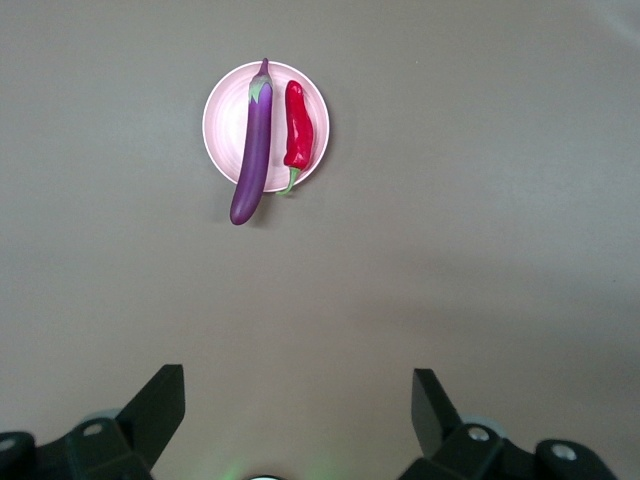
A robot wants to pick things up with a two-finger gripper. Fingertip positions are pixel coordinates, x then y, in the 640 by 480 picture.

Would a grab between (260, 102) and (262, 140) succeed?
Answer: No

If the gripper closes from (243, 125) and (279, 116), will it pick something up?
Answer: Yes

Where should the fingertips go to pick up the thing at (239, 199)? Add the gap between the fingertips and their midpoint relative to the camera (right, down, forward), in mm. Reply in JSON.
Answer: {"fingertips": [[238, 121], [283, 146]], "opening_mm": 79, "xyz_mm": [-96, -171, 600]}

